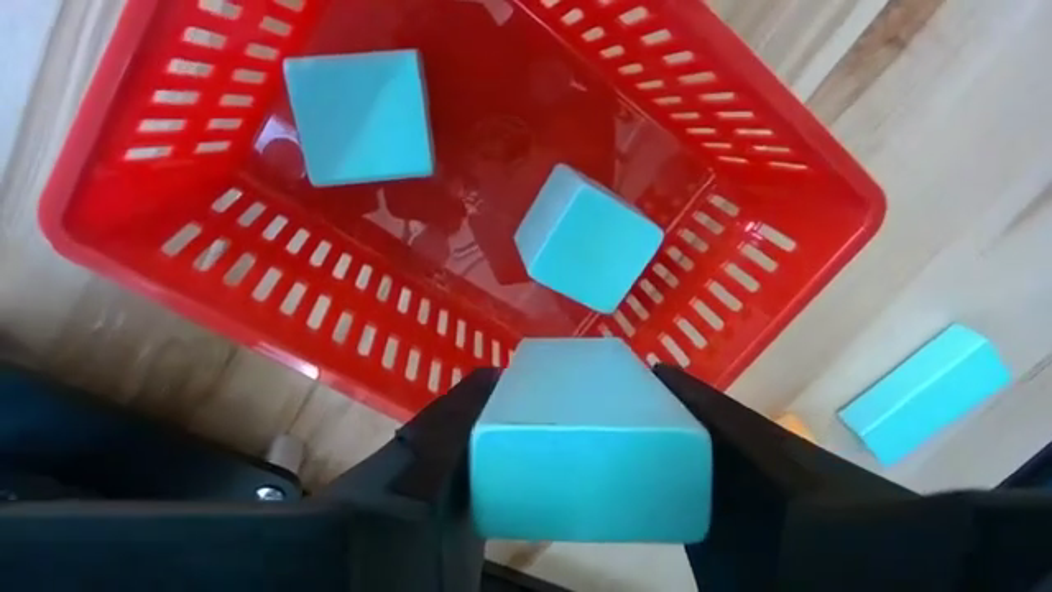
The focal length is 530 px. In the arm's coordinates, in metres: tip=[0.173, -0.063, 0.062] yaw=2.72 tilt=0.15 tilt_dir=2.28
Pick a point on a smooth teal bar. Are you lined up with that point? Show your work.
Smooth teal bar: at (587, 443)
Where the gripper would land: (529, 265)
Error right in the image ≈ -0.009 m (as if seen from straight overhead; perspective puts the point's pixel right of the landing spot)
Error up in the image ≈ 0.019 m (as if seen from straight overhead; perspective puts the point's pixel below the landing spot)
Image right, in the arm's axes = (cos(yaw), sin(yaw)) = (cos(2.72), sin(2.72)) = (-0.912, 0.409)
Image up, in the arm's axes = (-sin(yaw), cos(yaw)) = (-0.409, -0.912)
Move = error right * image right + error up * image up = -0.009 * (-0.912, 0.409) + 0.019 * (-0.409, -0.912) = (0.000, -0.021) m
Target = tip + move = (0.173, -0.063) + (0.000, -0.021) = (0.173, -0.084) m
Length of the move = sqrt(0.000^2 + (-0.021)^2) = 0.021 m
Lined up (within 0.02 m)? 0.021 >= 0.02, so no
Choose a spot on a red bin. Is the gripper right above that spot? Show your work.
Red bin: at (156, 122)
Where the gripper would land: (529, 265)
Error right in the image ≈ -0.084 m
Error up in the image ≈ 0.052 m
Image right, in the arm's axes = (cos(yaw), sin(yaw)) = (cos(2.72), sin(2.72)) = (-0.912, 0.409)
Image up, in the arm's axes = (-sin(yaw), cos(yaw)) = (-0.409, -0.912)
Move = error right * image right + error up * image up = -0.084 * (-0.912, 0.409) + 0.052 * (-0.409, -0.912) = (0.055, -0.082) m
Target = tip + move = (0.173, -0.063) + (0.055, -0.082) = (0.228, -0.145) m
Length of the move = sqrt(0.055^2 + (-0.082)^2) = 0.099 m
Lined up (within 0.02 m)? 0.099 >= 0.02, so no
